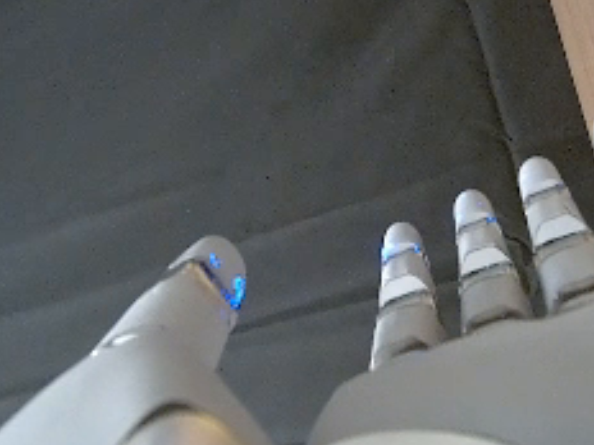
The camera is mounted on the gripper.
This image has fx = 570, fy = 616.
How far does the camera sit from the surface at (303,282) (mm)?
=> 569mm.
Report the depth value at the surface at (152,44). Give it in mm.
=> 773mm.
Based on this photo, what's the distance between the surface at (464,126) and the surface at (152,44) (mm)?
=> 430mm.
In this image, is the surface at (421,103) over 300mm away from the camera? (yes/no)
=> Yes.
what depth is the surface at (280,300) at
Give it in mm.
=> 571mm.
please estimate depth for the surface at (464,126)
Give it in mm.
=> 562mm.
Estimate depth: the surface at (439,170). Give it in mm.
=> 556mm.
